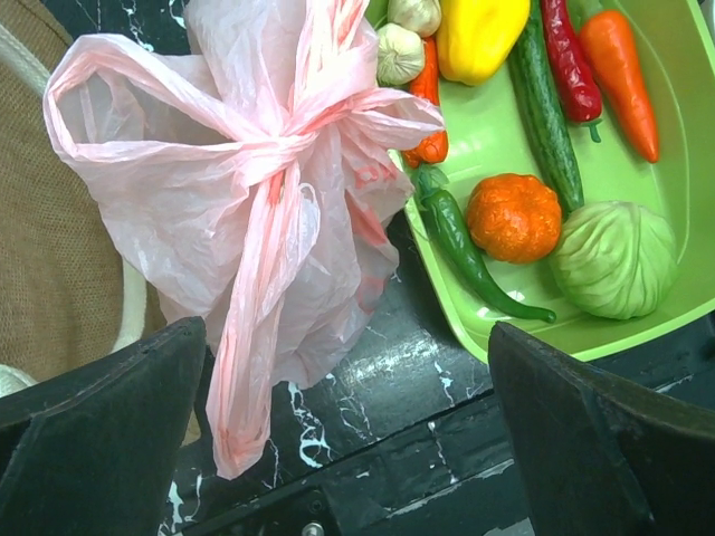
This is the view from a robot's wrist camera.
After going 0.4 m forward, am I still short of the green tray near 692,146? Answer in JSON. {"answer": false}
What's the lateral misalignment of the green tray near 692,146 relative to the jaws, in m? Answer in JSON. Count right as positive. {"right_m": 0.303}
